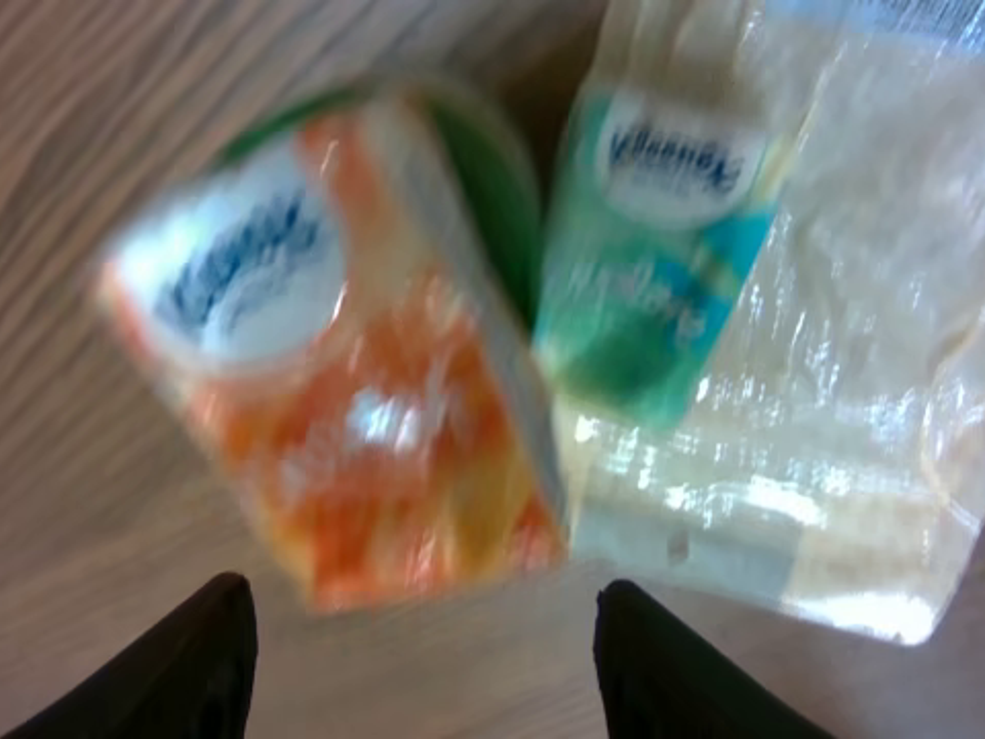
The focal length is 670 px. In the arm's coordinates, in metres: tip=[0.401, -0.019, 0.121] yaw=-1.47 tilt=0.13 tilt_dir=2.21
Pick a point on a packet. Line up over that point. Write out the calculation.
Packet: at (302, 300)
Where the gripper would land: (439, 545)
Gap right in the image ~ -0.020 m
Gap up in the image ~ 0.039 m
Image right, in the arm's axes = (cos(yaw), sin(yaw)) = (cos(-1.47), sin(-1.47)) = (0.101, -0.995)
Image up, in the arm's axes = (-sin(yaw), cos(yaw)) = (0.995, 0.101)
Move = gap right * image right + gap up * image up = -0.020 * (0.101, -0.995) + 0.039 * (0.995, 0.101) = (0.037, 0.024) m
Target = tip + move = (0.401, -0.019) + (0.037, 0.024) = (0.438, 0.005) m
Distance to move = sqrt(0.037**2 + 0.024**2) = 0.044 m
Lined up to begin with (within 0.02 m)? 0.044 >= 0.02, so no
